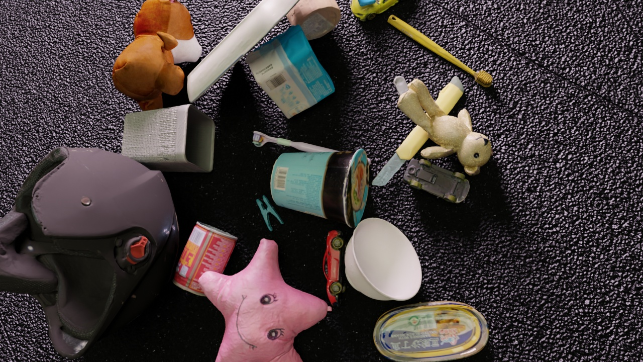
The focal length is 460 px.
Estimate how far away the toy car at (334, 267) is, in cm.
65.1
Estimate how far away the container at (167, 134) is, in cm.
71.8
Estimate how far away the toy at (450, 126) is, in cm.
64.6
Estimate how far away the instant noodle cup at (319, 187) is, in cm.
65.8
